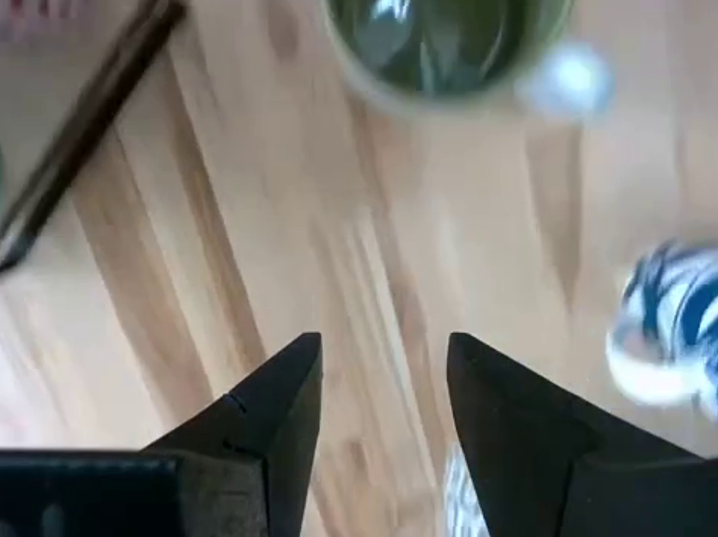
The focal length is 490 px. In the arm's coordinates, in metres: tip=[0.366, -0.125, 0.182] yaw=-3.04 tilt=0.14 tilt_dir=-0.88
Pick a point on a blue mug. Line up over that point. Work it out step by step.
Blue mug: at (715, 336)
Going straight down, the gripper lands at: (389, 228)
Gap right in the picture ≈ 0.131 m
Gap up in the picture ≈ -0.027 m
Picture right, in the arm's axes = (cos(yaw), sin(yaw)) = (cos(-3.04), sin(-3.04)) = (-0.995, -0.101)
Picture up, in the arm's axes = (-sin(yaw), cos(yaw)) = (0.101, -0.995)
Move = gap right × picture right + gap up × picture up = 0.131 × (-0.995, -0.101) + (-0.027) × (0.101, -0.995) = (-0.133, 0.014) m
New position = tip + move = (0.366, -0.125) + (-0.133, 0.014) = (0.233, -0.111) m
Distance to move = √((-0.133)² + 0.014²) = 0.134 m
Lined up before moving (within 0.02 m)? 0.134 ≥ 0.02, so no
